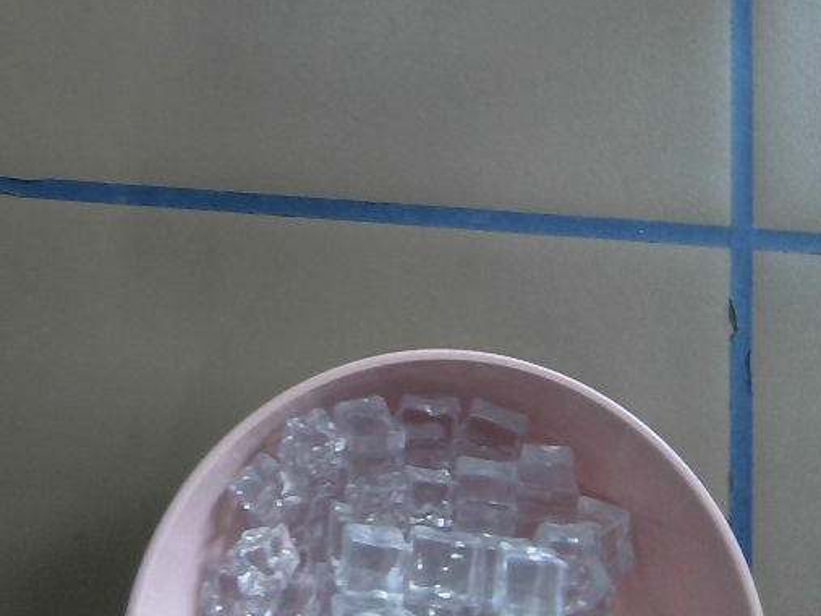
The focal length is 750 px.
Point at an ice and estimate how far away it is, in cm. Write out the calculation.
Position in the image: (493, 432)
Edge pixels: (463, 423), (521, 443)
Size in the image = √((521 - 463)² + (443 - 423)²) = 61 px
True size ≈ 2.3 cm
Distance from the camera = focal length × true size / size in the image = 750 × 2.3 / 61 = 28.3 cm
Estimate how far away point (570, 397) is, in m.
0.252
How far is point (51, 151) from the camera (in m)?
0.360
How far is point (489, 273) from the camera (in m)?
0.349
